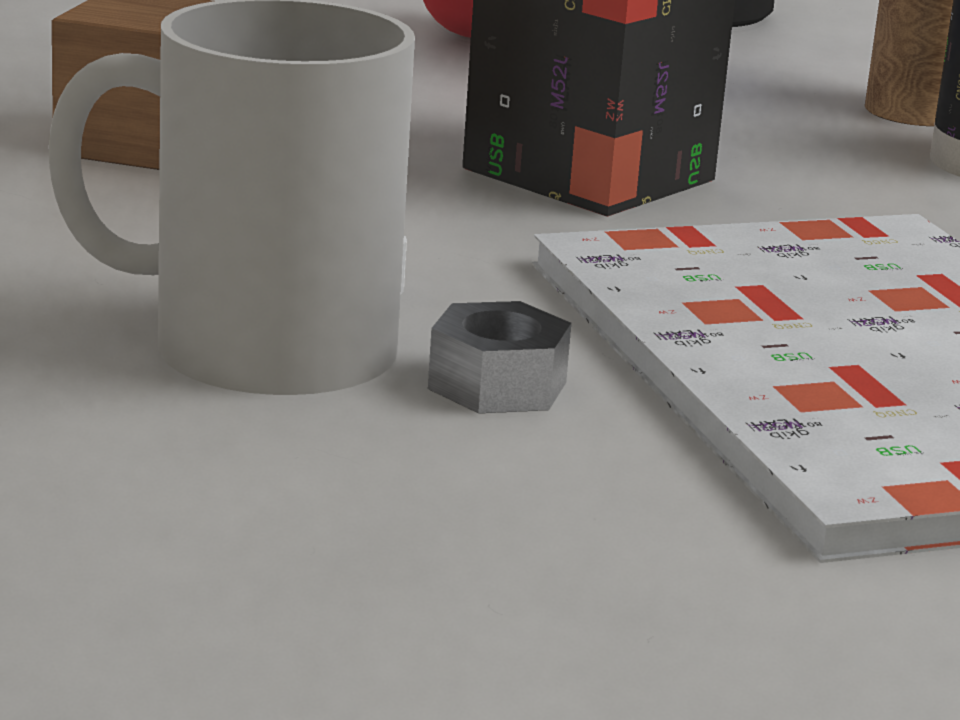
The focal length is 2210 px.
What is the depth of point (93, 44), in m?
0.838
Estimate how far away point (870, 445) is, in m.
0.631
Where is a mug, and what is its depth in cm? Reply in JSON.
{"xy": [264, 190], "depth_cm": 63.9}
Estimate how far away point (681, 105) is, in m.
0.849
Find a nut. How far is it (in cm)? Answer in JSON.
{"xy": [499, 356], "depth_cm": 65.5}
